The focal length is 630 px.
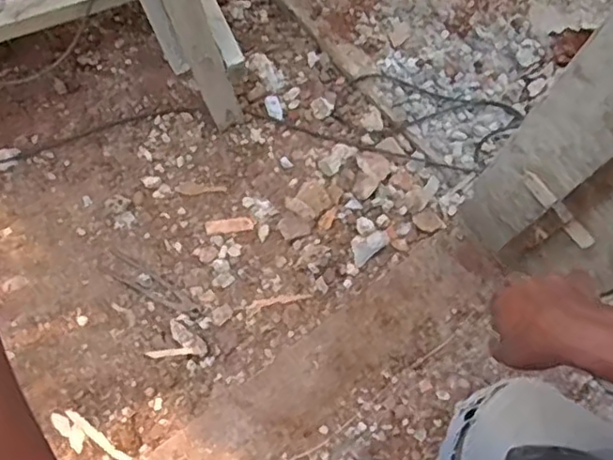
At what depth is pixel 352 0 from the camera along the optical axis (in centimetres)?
172.8

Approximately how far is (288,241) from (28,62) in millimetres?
828

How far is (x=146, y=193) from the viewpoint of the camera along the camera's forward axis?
60.46 inches

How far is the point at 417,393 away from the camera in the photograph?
4.493 feet

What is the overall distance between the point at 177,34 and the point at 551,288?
988 mm

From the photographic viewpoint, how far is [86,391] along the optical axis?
1.396 metres

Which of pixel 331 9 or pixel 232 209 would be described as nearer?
pixel 232 209

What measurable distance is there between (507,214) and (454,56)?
1.756ft

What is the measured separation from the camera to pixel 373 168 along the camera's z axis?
1.559 m

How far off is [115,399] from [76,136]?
0.669m

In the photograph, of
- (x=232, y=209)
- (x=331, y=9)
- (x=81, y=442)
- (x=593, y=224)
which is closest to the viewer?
(x=593, y=224)

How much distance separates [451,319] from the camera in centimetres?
144.1

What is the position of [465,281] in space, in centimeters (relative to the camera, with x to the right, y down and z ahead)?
(37.0, 11.9, 147.1)

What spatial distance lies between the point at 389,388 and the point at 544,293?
0.913 metres

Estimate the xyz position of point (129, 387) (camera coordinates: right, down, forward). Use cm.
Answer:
(-39.7, 35.2, 141.1)

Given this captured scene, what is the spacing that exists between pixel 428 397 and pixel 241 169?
70.0 centimetres

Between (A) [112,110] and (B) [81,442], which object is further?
(A) [112,110]

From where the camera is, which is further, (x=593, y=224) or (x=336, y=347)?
(x=336, y=347)

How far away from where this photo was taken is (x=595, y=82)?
0.854 meters

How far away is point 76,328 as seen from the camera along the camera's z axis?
56.20 inches

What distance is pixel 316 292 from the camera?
4.810ft

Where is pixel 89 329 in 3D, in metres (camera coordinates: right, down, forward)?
(-0.492, 0.225, 1.429)

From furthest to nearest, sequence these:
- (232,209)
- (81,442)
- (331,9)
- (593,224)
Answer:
(331,9), (232,209), (81,442), (593,224)
